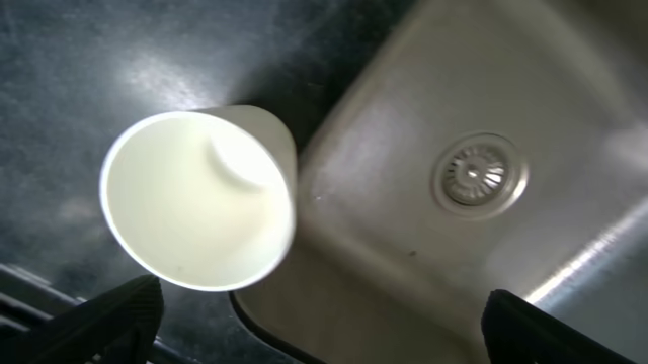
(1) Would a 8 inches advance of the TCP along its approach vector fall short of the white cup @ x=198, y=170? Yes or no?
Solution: No
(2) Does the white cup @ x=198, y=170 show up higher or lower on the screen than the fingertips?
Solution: Higher
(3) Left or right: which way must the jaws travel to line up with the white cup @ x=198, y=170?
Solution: Left
